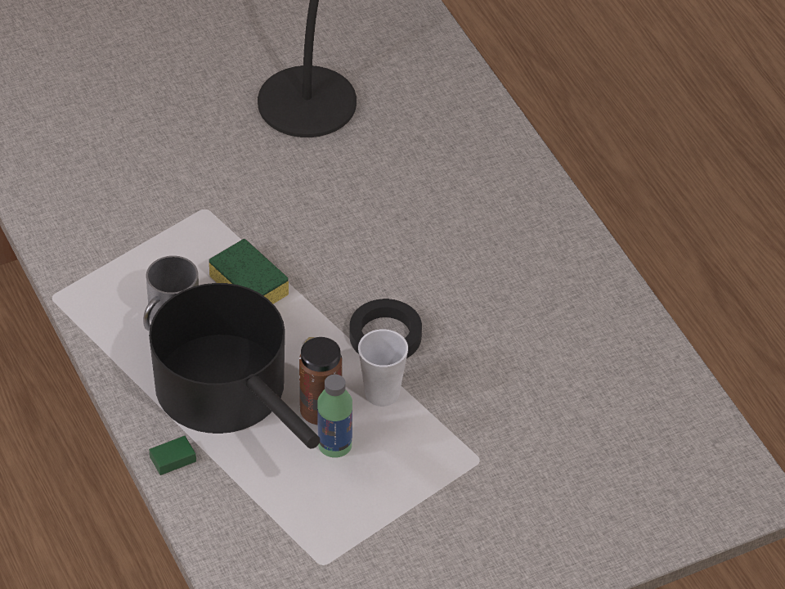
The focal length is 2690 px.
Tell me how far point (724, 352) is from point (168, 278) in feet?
4.602

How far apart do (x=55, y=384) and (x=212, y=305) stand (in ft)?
3.498

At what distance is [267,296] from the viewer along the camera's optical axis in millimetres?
4126

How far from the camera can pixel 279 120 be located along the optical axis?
14.429 feet

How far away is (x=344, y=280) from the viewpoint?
4.188 m

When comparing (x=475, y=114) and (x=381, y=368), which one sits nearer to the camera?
(x=381, y=368)

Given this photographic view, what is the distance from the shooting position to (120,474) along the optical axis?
4906mm

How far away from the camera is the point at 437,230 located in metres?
4.263

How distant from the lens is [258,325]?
13.318ft

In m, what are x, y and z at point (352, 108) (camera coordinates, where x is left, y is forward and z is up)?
(0.067, 4.422, 0.306)

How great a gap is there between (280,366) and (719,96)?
1913mm

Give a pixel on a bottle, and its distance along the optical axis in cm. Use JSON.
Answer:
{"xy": [335, 418], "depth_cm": 388.4}

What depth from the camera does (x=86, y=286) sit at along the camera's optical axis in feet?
13.682

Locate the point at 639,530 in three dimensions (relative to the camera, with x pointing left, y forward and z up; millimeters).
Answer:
(-355, 3871, -340)

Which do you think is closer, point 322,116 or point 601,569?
point 601,569

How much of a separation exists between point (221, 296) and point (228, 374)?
4.64 inches

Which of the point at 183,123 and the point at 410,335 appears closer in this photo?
the point at 410,335

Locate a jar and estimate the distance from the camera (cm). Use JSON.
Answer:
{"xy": [315, 373], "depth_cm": 390.1}

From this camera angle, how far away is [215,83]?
4.480 meters
